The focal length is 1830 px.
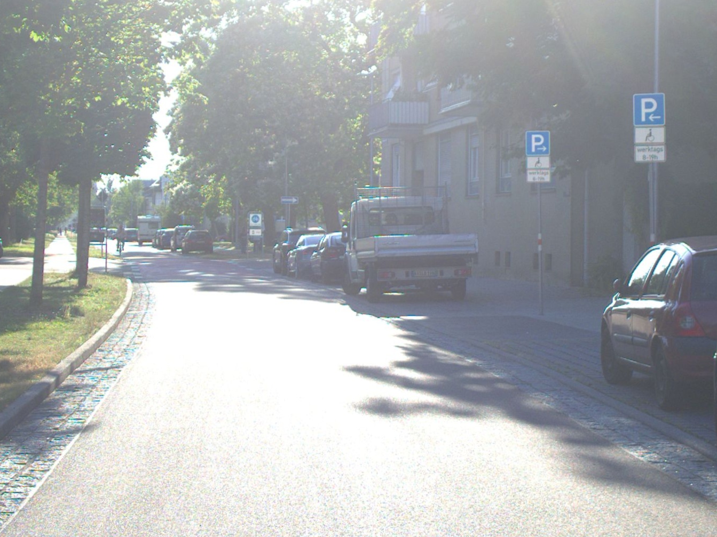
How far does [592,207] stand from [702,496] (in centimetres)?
3229

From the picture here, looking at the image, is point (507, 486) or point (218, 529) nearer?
point (218, 529)

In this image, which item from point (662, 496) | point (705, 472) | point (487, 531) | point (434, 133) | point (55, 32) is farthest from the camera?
point (434, 133)

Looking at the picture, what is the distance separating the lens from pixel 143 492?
1128 cm

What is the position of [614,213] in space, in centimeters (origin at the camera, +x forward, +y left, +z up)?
(4352, -607, 129)

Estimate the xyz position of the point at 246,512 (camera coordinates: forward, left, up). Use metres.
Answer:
(10.50, 0.64, -1.39)

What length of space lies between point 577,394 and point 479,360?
3800 mm

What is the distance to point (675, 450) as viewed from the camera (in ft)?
45.0

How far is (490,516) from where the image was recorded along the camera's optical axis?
10383 mm

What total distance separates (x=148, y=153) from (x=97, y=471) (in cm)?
2789

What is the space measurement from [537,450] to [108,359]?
876 cm

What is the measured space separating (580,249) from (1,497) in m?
33.7

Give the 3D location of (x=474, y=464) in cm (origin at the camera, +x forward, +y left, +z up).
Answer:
(1266, -80, -134)

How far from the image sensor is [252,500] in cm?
1102

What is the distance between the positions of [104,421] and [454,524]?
18.8ft

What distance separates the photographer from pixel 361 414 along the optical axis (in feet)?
50.4

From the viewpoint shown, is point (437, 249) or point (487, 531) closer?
point (487, 531)

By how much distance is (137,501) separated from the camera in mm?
10937

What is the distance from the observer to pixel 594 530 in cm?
1004

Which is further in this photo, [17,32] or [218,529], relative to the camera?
[17,32]

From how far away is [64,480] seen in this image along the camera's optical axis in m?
11.9

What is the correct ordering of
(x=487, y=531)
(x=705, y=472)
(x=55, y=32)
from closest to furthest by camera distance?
1. (x=487, y=531)
2. (x=705, y=472)
3. (x=55, y=32)

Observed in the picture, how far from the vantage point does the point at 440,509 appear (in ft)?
34.7
